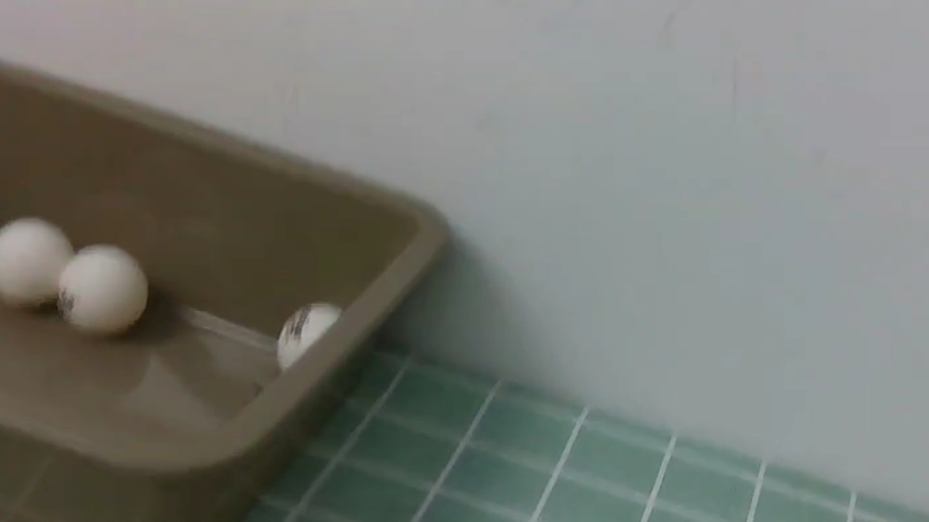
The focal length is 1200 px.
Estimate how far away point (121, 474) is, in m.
0.42
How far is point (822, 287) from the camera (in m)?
0.57
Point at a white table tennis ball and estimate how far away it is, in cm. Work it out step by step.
Location: (28, 254)
Opposite edges: (9, 304), (42, 220)
Size in pixels = √((42 - 9)² + (304 - 220)²) = 90 px
Actual size ≈ 4.4 cm
Distance = focal length · actual size / size in pixels = 1200 · 4.4 / 90 = 58.7 cm
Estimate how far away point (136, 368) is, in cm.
58.3
